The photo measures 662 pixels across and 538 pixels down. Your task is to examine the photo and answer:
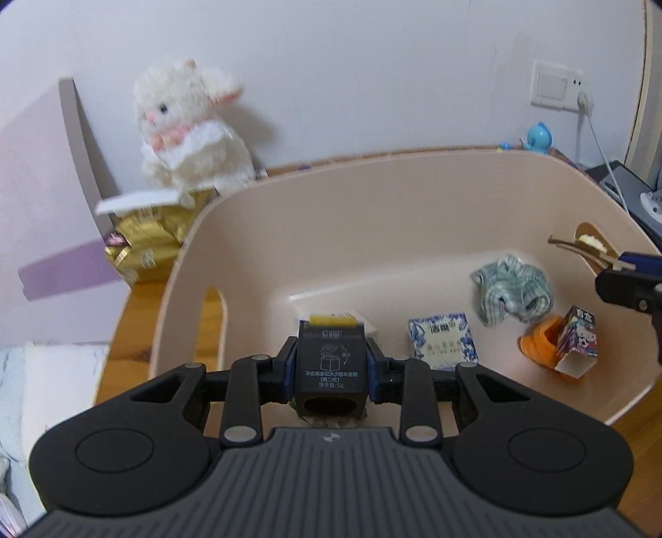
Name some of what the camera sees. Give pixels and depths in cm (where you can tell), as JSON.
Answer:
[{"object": "cartoon carton", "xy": [577, 344], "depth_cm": 15.4}, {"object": "small black box", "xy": [331, 360], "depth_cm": 12.9}, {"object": "beige bin", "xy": [331, 224], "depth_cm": 23.7}, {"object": "white plush rabbit", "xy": [186, 133], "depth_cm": 32.0}, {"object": "clip", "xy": [579, 244]}, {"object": "green checked scrunchie", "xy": [513, 296], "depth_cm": 20.1}]

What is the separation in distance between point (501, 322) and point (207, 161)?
352 millimetres

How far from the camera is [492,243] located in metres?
0.267

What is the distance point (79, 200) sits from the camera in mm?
370

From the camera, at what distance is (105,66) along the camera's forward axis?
0.303m

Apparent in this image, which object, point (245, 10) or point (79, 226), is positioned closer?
point (245, 10)

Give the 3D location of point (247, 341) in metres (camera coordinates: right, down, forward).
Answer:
(-0.063, 0.053, 0.219)

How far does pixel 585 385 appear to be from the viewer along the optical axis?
0.552 feet

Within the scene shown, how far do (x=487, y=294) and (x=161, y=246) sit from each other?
315 millimetres

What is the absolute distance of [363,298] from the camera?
26.7 cm

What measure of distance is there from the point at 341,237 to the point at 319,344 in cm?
12.7

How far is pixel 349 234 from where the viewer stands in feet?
0.807

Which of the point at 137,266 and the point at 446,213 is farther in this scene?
the point at 137,266

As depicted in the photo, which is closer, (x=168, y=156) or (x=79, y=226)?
(x=168, y=156)

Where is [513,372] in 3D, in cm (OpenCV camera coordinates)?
(13.8, 7.9, 19.8)

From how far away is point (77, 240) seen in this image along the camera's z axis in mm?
407

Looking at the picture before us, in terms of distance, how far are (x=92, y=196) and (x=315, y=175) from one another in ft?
1.417

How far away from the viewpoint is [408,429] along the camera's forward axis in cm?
6.2
